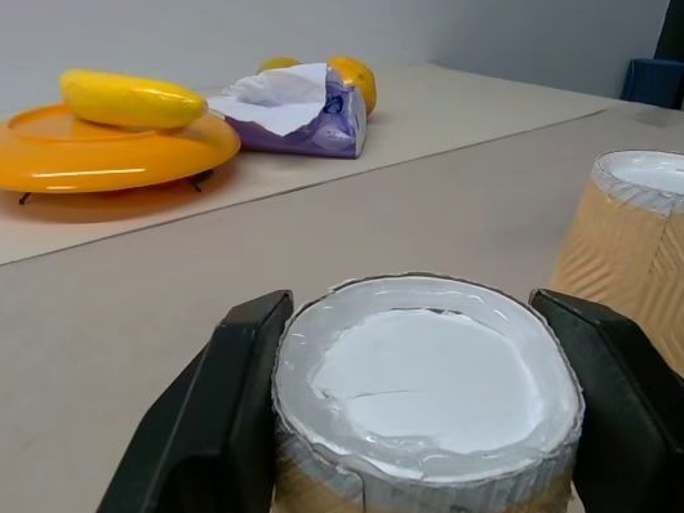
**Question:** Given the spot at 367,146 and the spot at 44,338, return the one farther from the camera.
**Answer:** spot at 367,146

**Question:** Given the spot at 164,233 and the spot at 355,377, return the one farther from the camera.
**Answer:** spot at 164,233

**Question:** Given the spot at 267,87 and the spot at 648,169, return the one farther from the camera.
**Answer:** spot at 267,87

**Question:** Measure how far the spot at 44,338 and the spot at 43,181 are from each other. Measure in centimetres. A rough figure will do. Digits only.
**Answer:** 13

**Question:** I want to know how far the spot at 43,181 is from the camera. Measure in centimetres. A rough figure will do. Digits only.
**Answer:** 31

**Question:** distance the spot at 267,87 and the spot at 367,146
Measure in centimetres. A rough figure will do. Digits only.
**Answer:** 10

